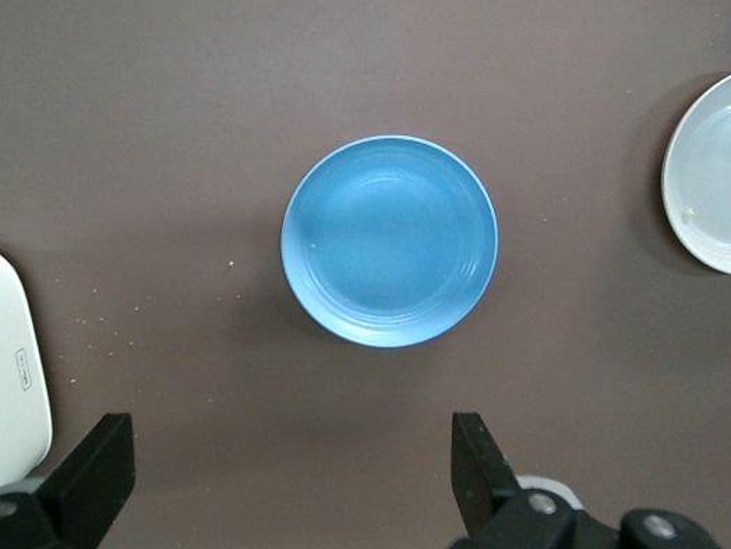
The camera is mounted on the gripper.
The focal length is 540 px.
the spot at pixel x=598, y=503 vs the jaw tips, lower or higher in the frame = Lower.
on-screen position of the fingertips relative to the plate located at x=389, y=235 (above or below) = Below.
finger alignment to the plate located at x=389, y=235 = 7 centimetres right; 2 centimetres up.
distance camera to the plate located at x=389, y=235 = 51 centimetres.
